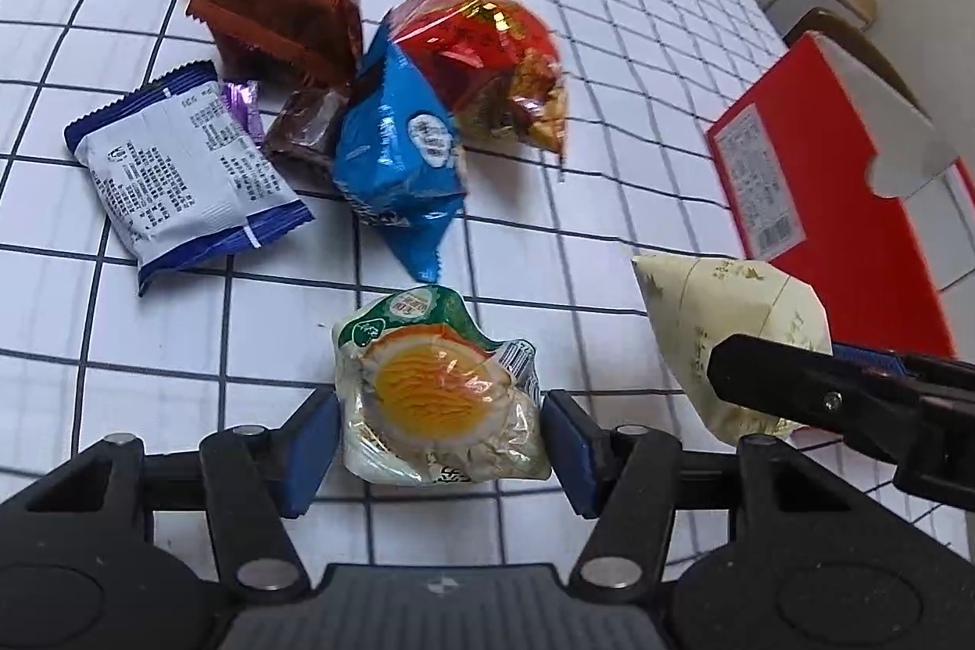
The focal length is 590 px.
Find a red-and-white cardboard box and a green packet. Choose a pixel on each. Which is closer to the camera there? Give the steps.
Red-and-white cardboard box: pixel (844, 187), depth ≈ 26.0 cm
Green packet: pixel (439, 402), depth ≈ 13.7 cm
Comparison: 13.7 < 26.0
Answer: green packet
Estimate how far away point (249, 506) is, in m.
0.075
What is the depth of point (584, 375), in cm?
23.8
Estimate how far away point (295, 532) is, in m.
0.167
